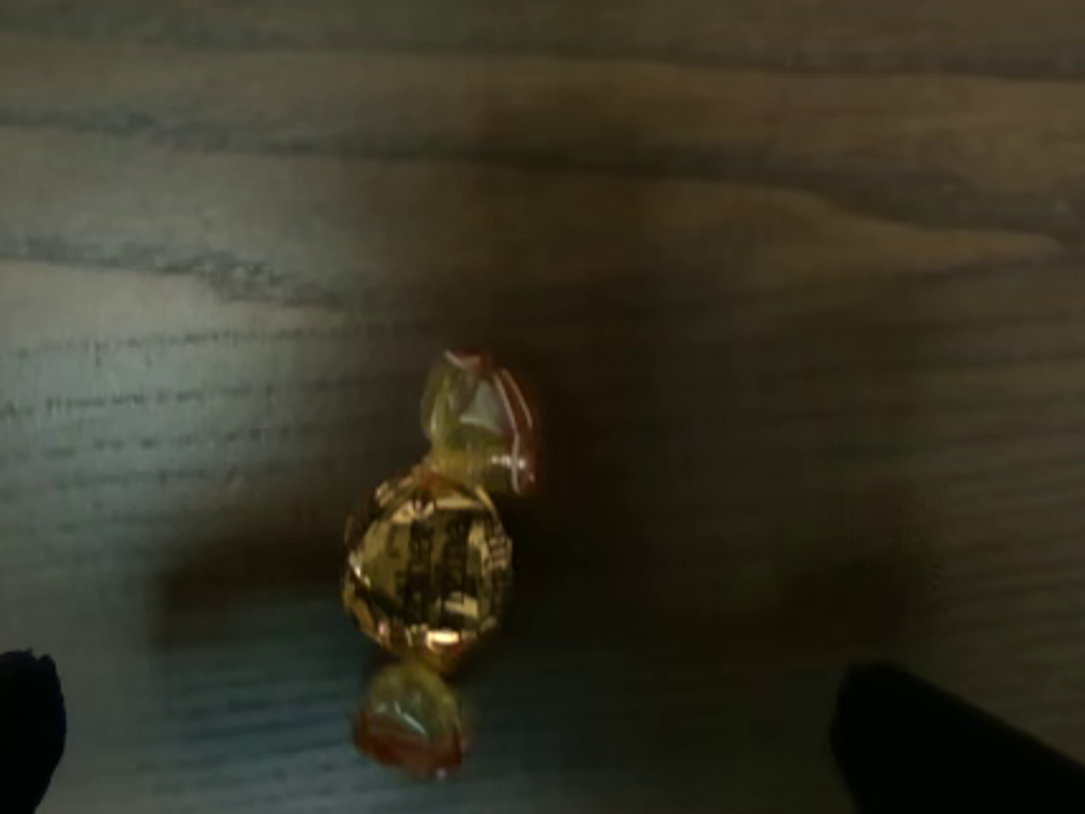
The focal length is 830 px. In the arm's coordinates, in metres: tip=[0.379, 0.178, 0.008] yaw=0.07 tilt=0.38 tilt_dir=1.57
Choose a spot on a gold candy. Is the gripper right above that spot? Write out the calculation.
Gold candy: pixel (434, 564)
Going straight down, the gripper lands at: (458, 643)
Error right in the picture ≈ -0.003 m
Error up in the picture ≈ 0.009 m
Picture right, in the arm's axes = (cos(yaw), sin(yaw)) = (cos(0.07), sin(0.07)) = (0.998, 0.070)
Picture up, in the arm's axes = (-sin(yaw), cos(yaw)) = (-0.070, 0.998)
Move = error right · picture right + error up · picture up = -0.003 · (0.998, 0.070) + 0.009 · (-0.070, 0.998) = (-0.004, 0.009) m
Goal = tip + move = (0.379, 0.178) + (-0.004, 0.009) = (0.375, 0.187) m
Length of the move = √((-0.004)² + 0.009²) = 0.010 m
Lined up (within 0.02 m)? 0.010 < 0.02, so yes
